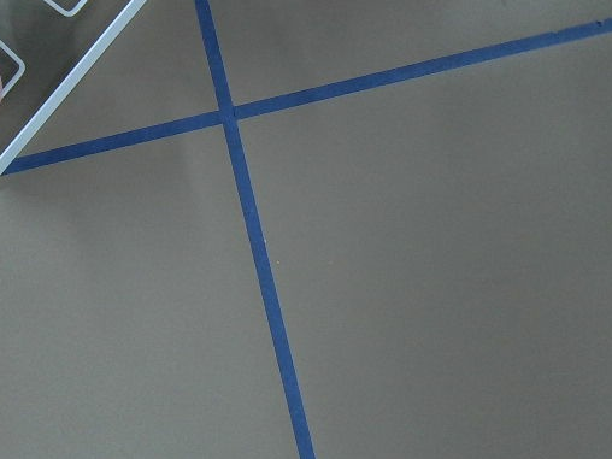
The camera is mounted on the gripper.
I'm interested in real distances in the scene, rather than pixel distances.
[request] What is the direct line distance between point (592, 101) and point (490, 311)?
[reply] 16.4 centimetres
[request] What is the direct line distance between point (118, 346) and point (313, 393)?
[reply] 13.8 centimetres
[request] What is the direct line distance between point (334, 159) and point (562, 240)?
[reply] 16.7 centimetres
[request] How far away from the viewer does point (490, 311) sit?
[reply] 38.9 centimetres
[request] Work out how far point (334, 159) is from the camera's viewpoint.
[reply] 39.3 centimetres
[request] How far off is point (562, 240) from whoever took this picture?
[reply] 39.3 centimetres
